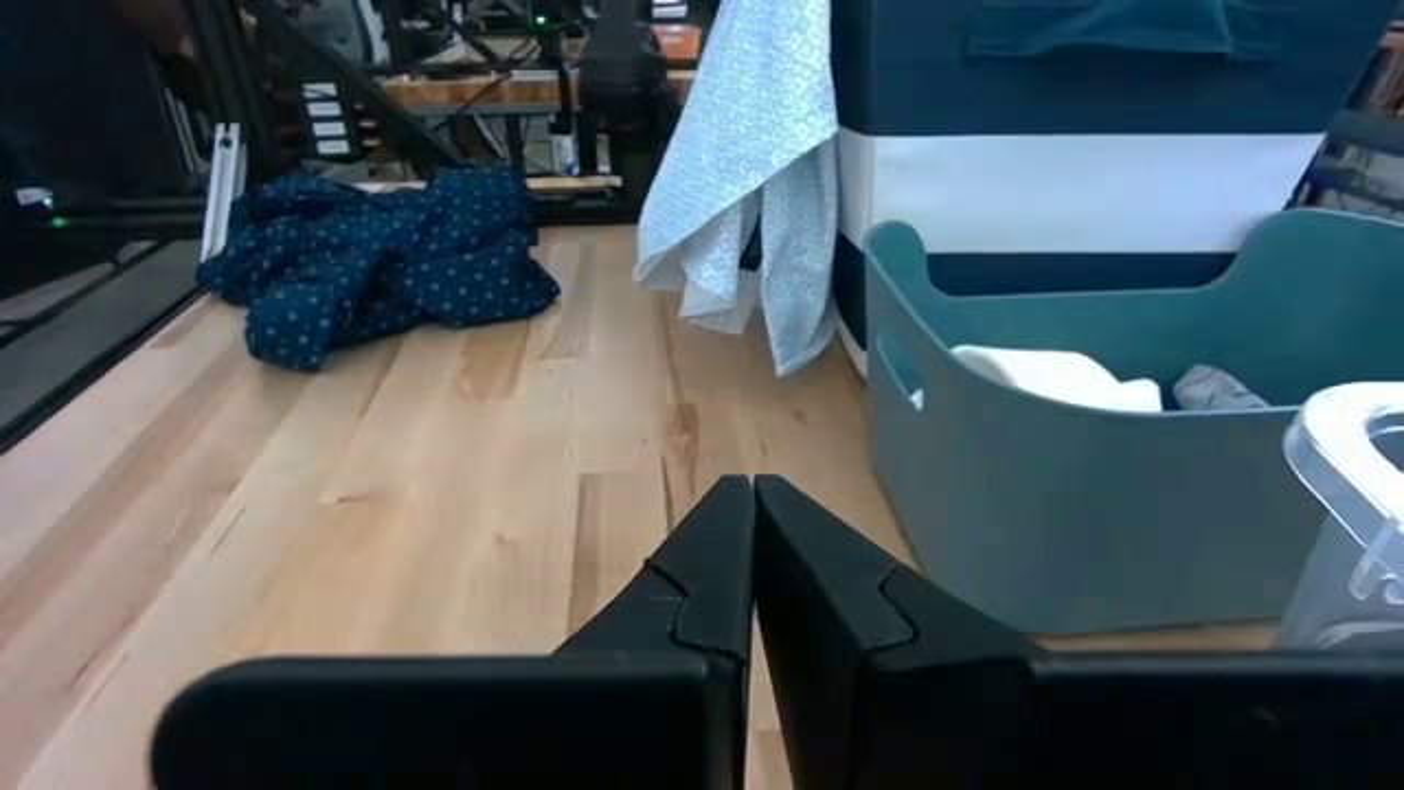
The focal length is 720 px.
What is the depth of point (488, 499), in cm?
36.0
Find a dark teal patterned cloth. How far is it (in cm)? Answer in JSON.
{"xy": [347, 264], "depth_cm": 47.2}
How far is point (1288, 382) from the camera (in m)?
0.39
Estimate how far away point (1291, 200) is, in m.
0.38
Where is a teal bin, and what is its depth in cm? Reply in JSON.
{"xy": [1093, 518], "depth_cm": 23.7}
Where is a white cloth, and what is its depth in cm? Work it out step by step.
Location: (749, 172)
Edges: (652, 184), (836, 188)
Span in the image = √((836 − 652)² + (188 − 184)²) = 184 px
True span ≈ 10.3 cm
Distance = focal length × true span ÷ span in the image = 720 × 10.3 ÷ 184 = 40.3 cm
